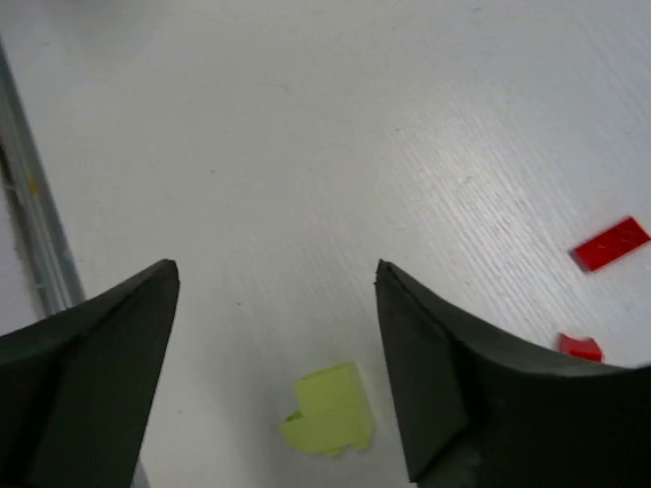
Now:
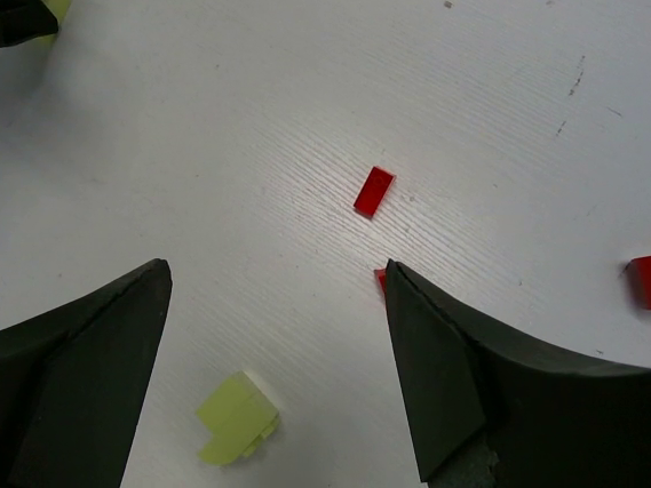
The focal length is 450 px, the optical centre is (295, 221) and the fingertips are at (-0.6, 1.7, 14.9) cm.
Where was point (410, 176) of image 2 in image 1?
out of view
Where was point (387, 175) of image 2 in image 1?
[643, 234]
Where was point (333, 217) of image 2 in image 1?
[538, 249]
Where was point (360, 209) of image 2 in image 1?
[581, 257]
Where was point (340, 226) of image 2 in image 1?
[542, 263]
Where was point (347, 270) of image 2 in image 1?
[525, 316]
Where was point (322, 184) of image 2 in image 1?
[543, 204]
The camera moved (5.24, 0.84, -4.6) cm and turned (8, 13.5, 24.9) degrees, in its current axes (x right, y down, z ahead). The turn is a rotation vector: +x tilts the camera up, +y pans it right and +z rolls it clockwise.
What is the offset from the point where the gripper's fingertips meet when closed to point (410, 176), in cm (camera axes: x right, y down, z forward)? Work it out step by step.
In image 1: out of view, so can't triangulate
Estimated depth ~ 32.4 cm
Right of the camera = (x - centre x) * depth / focal length = (410 - 295) * 32.4 / 450 = 8.3 cm
Down from the camera = (y - centre y) * depth / focal length = (176 - 221) * 32.4 / 450 = -3.2 cm
From the fingertips = (right, down, depth) - fingertips = (8.3, -3.2, 32.4) - (-0.6, 1.7, 14.9) = (8.9, -4.9, 17.5) cm
Between the fingers? no
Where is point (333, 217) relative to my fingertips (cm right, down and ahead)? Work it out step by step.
In image 1: (538, 249)
Lens distortion: small
Without the rotation = (538, 249) rotated by (-8, -13.5, -24.9) degrees = (421, 231)
Parallax in x = 421 - 333 = 88 px
Pixels from centre = 421 - 295 = 126 px
Depth = (focal length * move right - pixels from centre * move ahead) / parallax = (450 * 5.24 - 126 * (-4.6)) / 88 = (2358 - (-579.6)) / 88 = 2937.6 / 88 = 33.4 cm
Right of the camera = (x - centre x) * depth / focal length = (333 - 295) * 33.4 / 450 = 2.8 cm
Down from the camera = (y - centre y) * depth / focal length = (217 - 221) * 33.4 / 450 = -0.3 cm
From the fingertips = (right, down, depth) - fingertips = (2.8, -0.3, 33.4) - (-0.6, 1.7, 14.9) = (3.4, -2.0, 18.5) cm
Between the fingers? no
